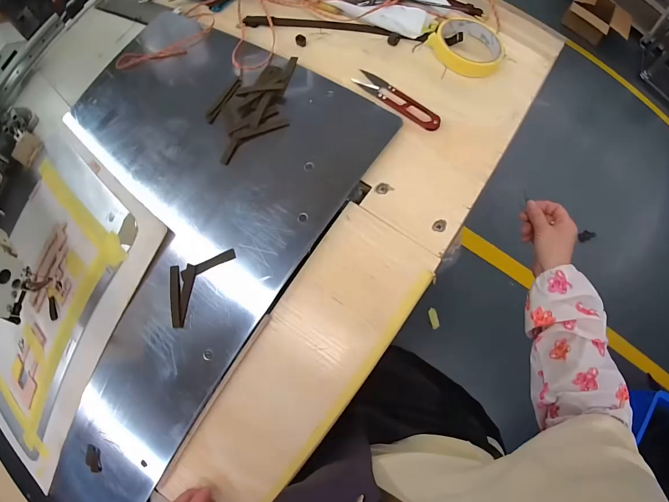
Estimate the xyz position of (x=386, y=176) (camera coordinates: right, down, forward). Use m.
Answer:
(0.052, -0.075, 0.350)

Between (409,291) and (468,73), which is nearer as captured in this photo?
(409,291)

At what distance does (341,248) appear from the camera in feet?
1.106

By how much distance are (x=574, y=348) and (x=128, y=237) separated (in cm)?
49.8

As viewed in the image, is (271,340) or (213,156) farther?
(213,156)

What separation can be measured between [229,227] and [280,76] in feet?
0.601

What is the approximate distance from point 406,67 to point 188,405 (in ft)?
1.455

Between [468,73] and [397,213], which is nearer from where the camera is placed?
[397,213]

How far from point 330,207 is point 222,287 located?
0.423 feet

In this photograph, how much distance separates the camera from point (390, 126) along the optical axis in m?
0.353

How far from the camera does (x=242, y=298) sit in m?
0.322

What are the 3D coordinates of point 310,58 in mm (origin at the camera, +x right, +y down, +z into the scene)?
(-36, -234, 389)

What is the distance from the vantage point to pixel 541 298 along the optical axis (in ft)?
1.127

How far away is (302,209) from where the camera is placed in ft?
1.112

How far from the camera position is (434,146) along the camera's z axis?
0.352 meters

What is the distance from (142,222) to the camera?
345 millimetres

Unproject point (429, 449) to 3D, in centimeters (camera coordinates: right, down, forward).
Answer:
(9.1, 20.4, 31.1)

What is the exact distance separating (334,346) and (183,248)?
0.176m

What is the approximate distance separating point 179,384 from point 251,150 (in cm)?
24.9

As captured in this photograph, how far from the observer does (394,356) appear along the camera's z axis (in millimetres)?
513

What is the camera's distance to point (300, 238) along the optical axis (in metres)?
0.333
